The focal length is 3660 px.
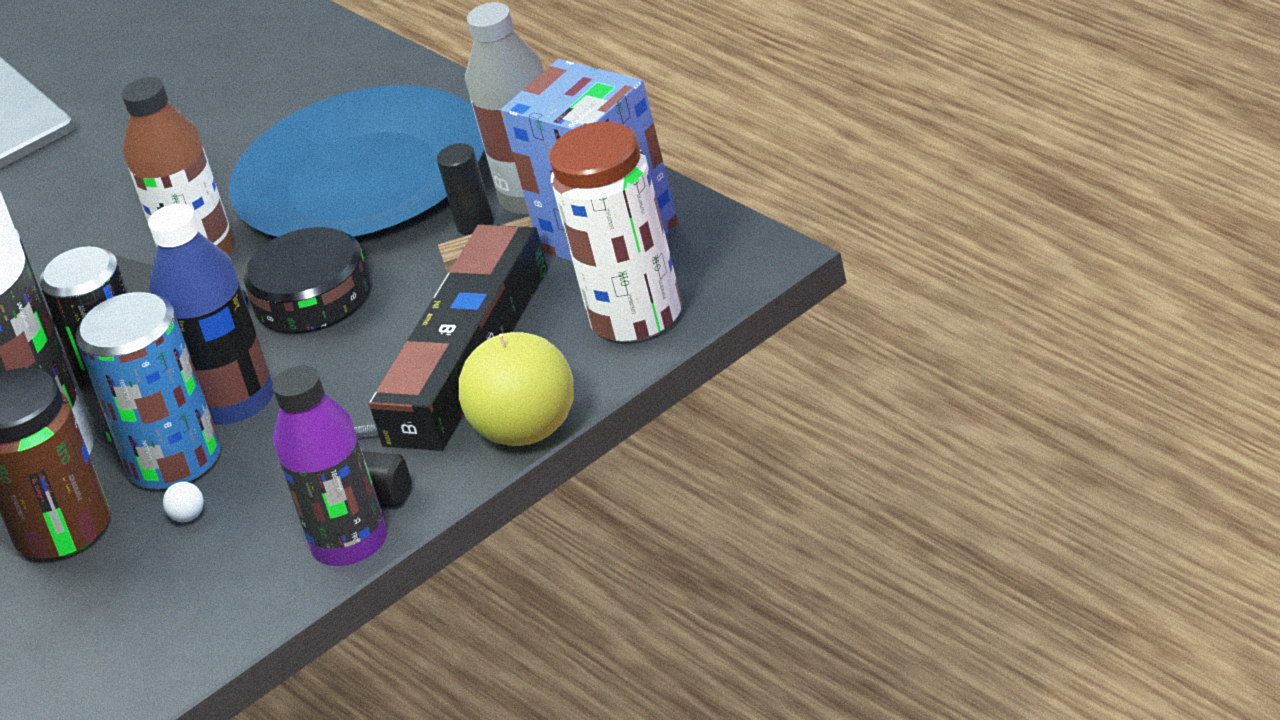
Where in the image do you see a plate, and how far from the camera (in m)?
(352, 161), 2.707 m

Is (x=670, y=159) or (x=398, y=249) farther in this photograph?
(x=670, y=159)

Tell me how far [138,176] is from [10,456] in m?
0.318

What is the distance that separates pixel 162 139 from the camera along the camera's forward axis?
2.579 m

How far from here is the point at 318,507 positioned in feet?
7.584

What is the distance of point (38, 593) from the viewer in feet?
7.817

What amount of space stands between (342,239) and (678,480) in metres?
0.888

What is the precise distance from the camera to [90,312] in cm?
240.7

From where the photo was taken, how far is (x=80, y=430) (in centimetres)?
248.0

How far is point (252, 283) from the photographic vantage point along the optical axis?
8.371 ft

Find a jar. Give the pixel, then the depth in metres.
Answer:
[614, 231], 2.403 metres

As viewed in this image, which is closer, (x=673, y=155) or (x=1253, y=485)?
(x=1253, y=485)

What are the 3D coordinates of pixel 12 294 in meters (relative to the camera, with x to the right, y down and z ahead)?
(-0.410, -0.043, 2.394)

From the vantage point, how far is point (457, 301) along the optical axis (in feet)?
8.129

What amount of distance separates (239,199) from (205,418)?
11.28 inches

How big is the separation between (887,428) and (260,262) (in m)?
0.976

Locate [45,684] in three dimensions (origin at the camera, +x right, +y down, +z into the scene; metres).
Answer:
(-0.375, 0.204, 2.308)

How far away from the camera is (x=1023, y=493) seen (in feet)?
10.784

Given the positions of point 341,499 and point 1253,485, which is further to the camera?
point 1253,485
